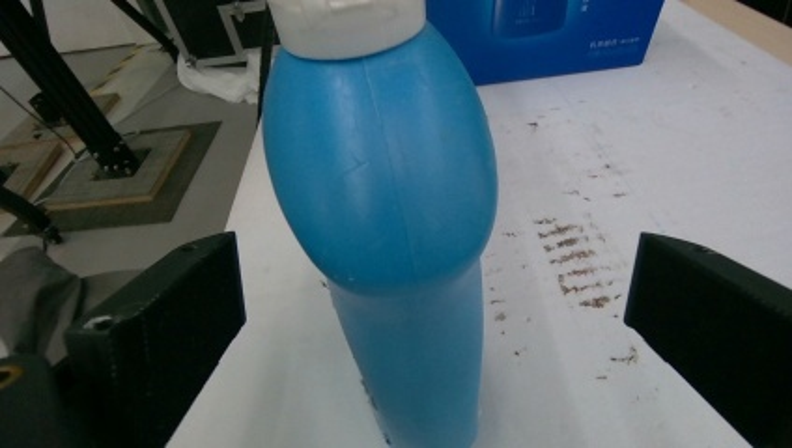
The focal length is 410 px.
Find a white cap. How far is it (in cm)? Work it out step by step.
Pixel: (327, 28)
Edges: (279, 29), (419, 29)
Apparent size = 419 - 279 = 140 px
Real size ~ 2.8 cm
Depth = focal length * real size / apparent size = 410 * 2.8 / 140 = 8.2 cm
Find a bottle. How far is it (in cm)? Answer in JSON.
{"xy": [378, 140], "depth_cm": 7.7}
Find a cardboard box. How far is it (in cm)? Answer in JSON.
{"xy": [518, 40], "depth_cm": 37.7}
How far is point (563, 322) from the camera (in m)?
0.22
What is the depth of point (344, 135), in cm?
7.7
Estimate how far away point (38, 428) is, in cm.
4.5
